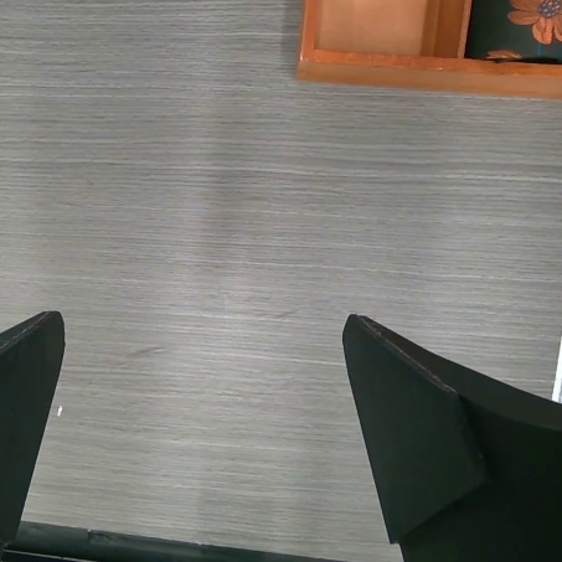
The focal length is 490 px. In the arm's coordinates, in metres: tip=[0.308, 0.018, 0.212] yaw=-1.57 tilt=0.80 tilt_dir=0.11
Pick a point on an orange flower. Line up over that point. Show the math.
Orange flower: at (542, 9)
Spot straight below the gripper: (236, 267)
Error right in the picture: about 0.161 m
Error up in the picture: about 0.143 m
Picture right, in the arm's axes = (cos(yaw), sin(yaw)) = (cos(-1.57), sin(-1.57)) = (0.001, -1.000)
Picture up, in the arm's axes = (-sin(yaw), cos(yaw)) = (1.000, 0.001)
Move = error right * picture right + error up * picture up = 0.161 * (0.001, -1.000) + 0.143 * (1.000, 0.001) = (0.143, -0.161) m
Target = tip + move = (0.308, 0.018) + (0.143, -0.161) = (0.451, -0.143) m
Length of the move = sqrt(0.143^2 + (-0.161)^2) = 0.215 m
Already lined up (within 0.02 m)? 0.215 >= 0.02, so no
